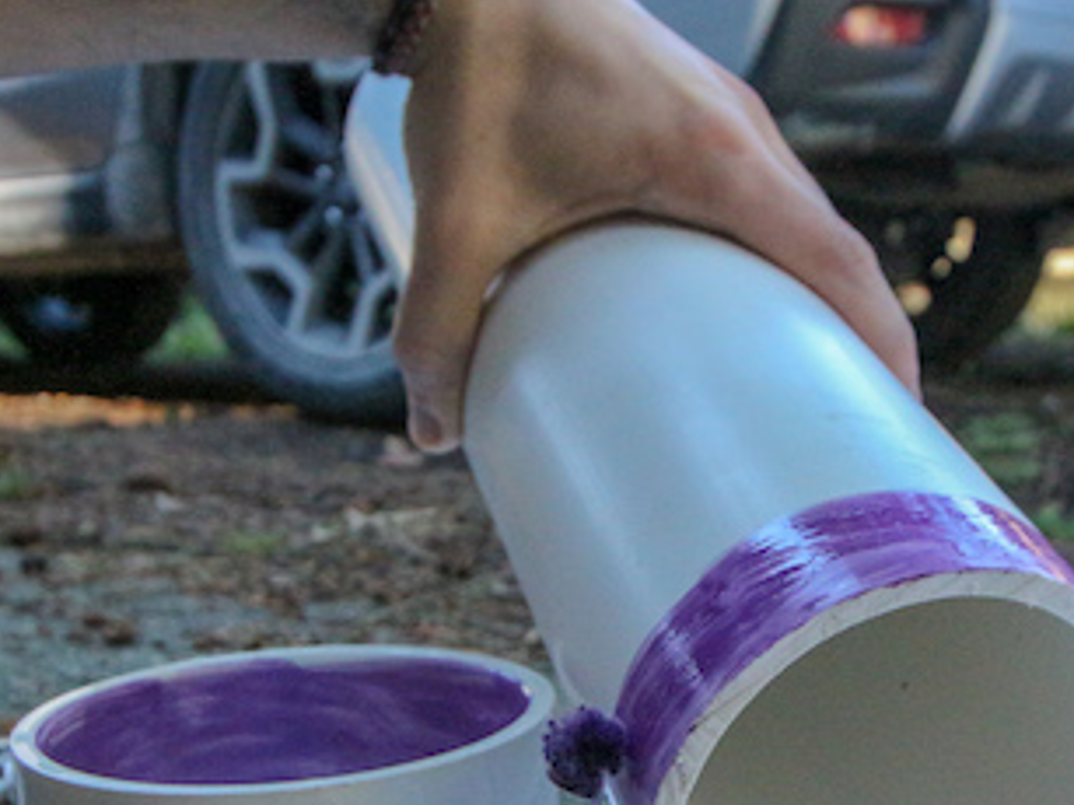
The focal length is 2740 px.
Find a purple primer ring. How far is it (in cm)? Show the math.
Pixel: (795, 596)
Edge pixels: (620, 708), (998, 505)
Size in the image = sqrt((998 - 620)^2 + (708 - 505)^2) = 429 px
Real size: about 9.1 cm
Depth = focal length * real size / size in the image = 2740 * 9.1 / 429 = 58.1 cm
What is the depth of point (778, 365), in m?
0.648
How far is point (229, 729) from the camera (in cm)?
68.2
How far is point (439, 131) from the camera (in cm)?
71.9
